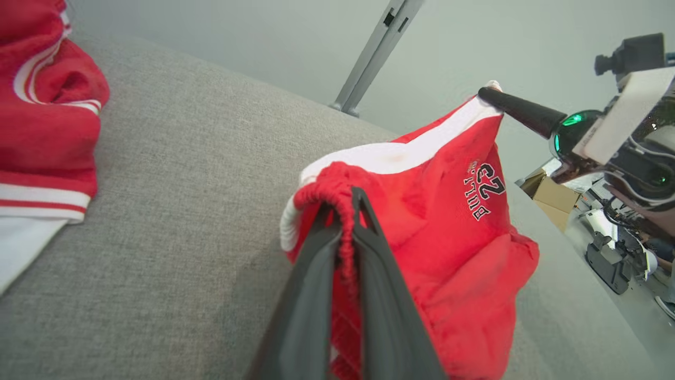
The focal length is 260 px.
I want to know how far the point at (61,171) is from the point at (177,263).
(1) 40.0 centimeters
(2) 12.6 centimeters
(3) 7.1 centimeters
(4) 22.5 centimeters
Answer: 3
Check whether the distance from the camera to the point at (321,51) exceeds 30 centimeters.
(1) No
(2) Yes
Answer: 2
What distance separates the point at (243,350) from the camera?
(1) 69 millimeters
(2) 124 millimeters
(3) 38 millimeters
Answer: 2
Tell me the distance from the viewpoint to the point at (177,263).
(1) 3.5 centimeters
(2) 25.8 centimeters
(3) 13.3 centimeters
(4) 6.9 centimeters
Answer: 3
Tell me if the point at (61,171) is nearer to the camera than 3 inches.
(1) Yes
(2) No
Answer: 2
